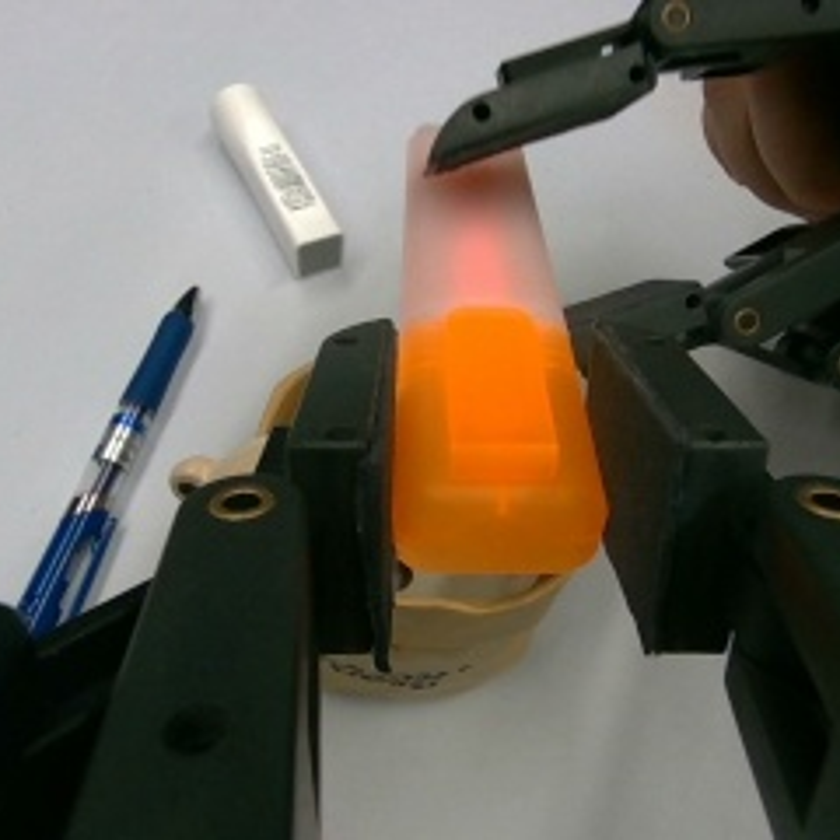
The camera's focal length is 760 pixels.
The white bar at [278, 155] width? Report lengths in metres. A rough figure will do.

0.02 m

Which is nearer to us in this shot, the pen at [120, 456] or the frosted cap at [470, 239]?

the frosted cap

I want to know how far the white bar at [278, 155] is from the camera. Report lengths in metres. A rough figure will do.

0.29 m

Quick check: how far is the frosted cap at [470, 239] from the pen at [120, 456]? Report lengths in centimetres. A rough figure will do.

15 cm

